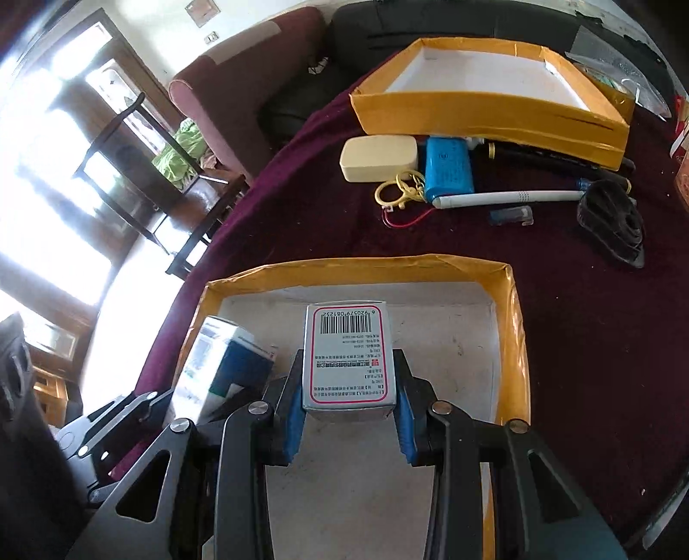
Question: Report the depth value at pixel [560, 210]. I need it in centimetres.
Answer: about 13.9 cm

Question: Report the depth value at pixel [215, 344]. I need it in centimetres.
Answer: about 12.2 cm

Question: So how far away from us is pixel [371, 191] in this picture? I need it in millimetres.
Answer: about 196 mm

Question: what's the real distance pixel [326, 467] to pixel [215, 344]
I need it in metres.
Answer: about 0.090 m

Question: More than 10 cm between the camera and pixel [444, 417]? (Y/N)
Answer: N

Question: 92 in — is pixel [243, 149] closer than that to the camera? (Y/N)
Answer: Y

